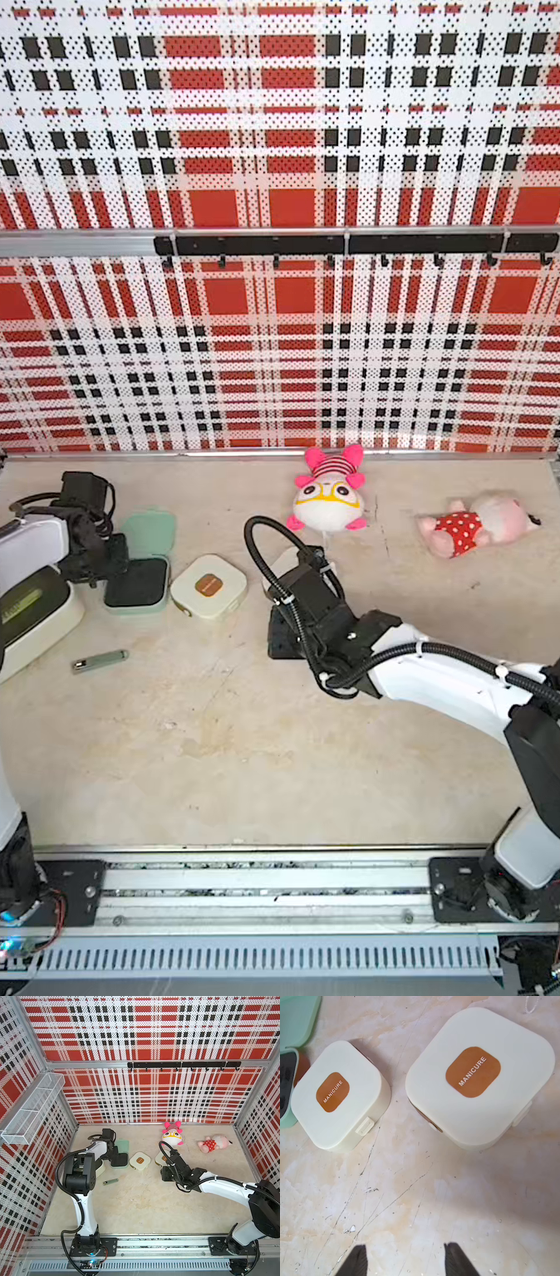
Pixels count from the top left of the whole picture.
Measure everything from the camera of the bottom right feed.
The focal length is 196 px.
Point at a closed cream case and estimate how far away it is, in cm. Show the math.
Position in the image: (340, 1096)
Edges: (307, 1134), (371, 1062)
Size in the image = √((371 - 307)² + (1134 - 1062)²) = 96 px
Real size ≈ 10.8 cm
Depth = focal length × real size / size in the image = 196 × 10.8 / 96 = 22.1 cm
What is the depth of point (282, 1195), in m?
0.26
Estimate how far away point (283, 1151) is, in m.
0.28
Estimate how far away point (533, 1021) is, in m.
0.20
